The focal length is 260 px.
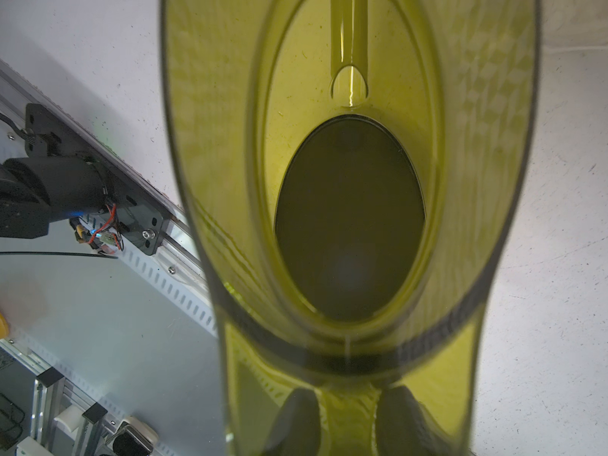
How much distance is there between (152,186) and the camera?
1.053ft

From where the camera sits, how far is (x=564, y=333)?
204mm

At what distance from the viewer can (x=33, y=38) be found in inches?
12.31

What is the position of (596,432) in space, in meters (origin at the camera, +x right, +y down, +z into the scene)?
(0.298, 0.196, 0.219)

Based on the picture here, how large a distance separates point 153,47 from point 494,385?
464 mm

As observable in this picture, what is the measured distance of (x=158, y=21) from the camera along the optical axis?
0.26 m

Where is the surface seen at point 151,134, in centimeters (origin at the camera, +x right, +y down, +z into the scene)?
(-16.0, -9.2, 29.7)

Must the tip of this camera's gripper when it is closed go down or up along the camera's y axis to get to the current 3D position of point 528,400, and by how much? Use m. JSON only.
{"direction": "down", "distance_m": 0.114}

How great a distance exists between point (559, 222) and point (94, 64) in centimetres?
45.9

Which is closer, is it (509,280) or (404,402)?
(404,402)

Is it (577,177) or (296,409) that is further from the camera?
(577,177)

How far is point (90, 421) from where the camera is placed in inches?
21.44

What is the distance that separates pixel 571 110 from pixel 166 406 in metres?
0.65

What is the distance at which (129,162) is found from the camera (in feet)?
1.05

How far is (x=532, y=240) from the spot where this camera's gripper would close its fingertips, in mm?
209

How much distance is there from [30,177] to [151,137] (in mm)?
108

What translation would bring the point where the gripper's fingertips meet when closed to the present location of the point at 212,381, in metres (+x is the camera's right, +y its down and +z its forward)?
(-0.154, 0.167, 0.311)

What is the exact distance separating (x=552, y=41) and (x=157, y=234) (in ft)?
1.31

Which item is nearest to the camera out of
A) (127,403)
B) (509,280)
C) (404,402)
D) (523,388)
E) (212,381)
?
(404,402)

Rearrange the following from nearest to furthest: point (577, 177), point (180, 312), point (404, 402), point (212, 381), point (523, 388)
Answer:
point (404, 402) < point (577, 177) < point (523, 388) < point (180, 312) < point (212, 381)

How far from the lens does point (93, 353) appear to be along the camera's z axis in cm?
49.2

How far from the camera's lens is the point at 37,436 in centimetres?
63.9

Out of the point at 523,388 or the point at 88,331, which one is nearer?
the point at 523,388

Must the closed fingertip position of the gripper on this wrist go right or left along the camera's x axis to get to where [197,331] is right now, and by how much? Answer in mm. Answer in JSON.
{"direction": "left", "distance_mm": 165}

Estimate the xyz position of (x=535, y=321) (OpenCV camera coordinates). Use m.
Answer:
(0.215, 0.081, 0.211)

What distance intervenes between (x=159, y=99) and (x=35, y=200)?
0.470 feet

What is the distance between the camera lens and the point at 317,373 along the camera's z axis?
0.442 feet
